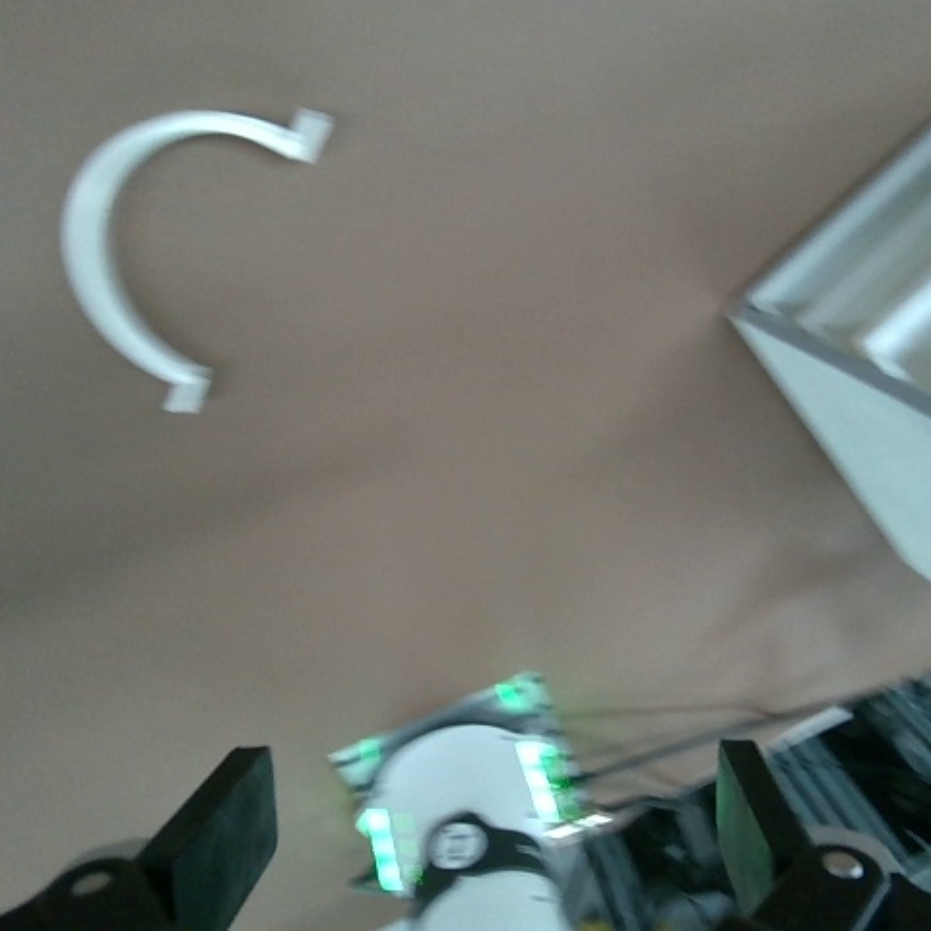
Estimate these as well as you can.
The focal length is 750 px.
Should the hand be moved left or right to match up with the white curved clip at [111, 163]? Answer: left
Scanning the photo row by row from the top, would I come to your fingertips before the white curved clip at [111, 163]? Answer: no
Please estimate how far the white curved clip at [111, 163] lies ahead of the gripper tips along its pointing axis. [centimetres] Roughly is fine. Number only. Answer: 27
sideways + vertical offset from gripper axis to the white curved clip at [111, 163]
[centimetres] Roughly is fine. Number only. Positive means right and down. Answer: -23, -21
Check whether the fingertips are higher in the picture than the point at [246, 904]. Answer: yes
